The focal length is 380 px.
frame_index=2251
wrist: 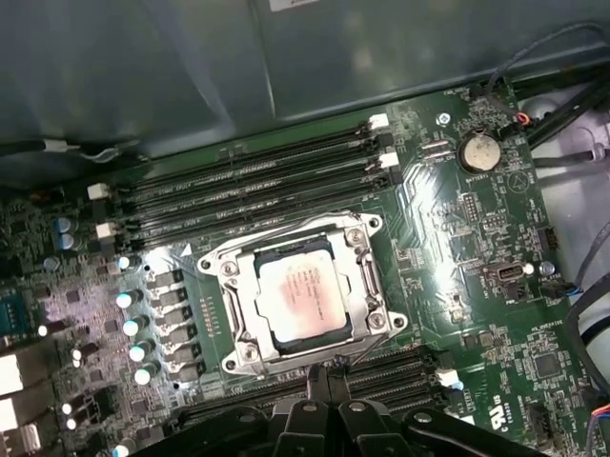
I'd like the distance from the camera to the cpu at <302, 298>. Its depth is about 20.0 cm.
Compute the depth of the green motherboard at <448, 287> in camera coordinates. Somewhere near 20.9 cm.
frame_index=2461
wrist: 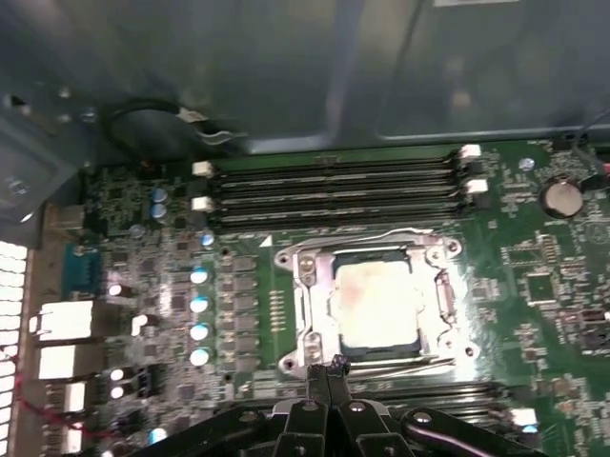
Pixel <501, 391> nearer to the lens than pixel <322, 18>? No.
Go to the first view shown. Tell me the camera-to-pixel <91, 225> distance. Roughly 20.7 cm.
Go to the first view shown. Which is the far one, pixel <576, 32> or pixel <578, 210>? That's pixel <578, 210>.
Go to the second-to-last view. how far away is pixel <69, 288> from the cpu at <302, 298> About 12.9 cm, straight-line.
